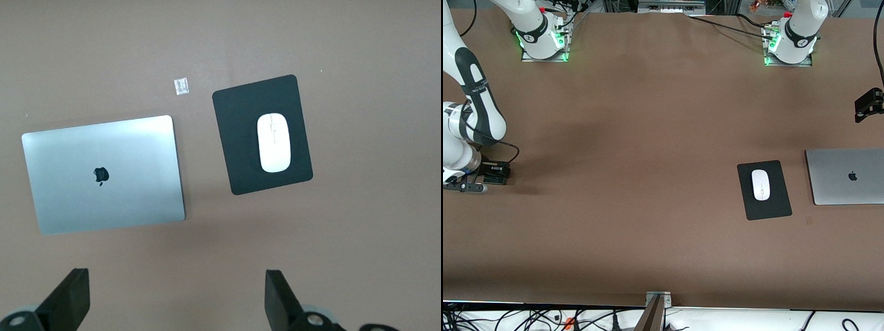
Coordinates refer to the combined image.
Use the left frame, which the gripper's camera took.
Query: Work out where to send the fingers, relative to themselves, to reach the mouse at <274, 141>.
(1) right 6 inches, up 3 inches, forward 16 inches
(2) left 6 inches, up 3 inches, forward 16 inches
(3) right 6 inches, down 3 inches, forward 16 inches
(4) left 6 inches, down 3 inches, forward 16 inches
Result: 1
